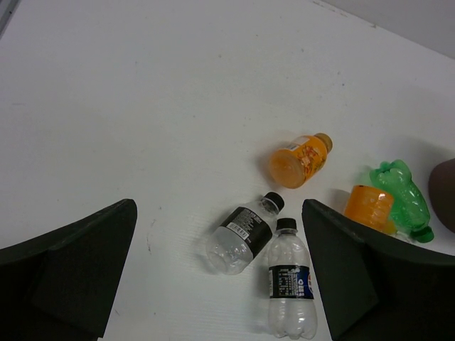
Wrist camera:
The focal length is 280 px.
A curtain drawn across the picture starting from the left side would cover which first, the orange bottle near (296, 163) or the green bottle near (392, 177)?
1) the green bottle
2) the orange bottle
-> 2
If this photo were printed across a two-page spread, which page would the green bottle near (392, 177) be on, right or left?
1) right
2) left
-> 1
Which vertical line of a 3x3 composition grid lies farther from the orange bottle near (296, 163): left or right?
1) left
2) right
-> 1
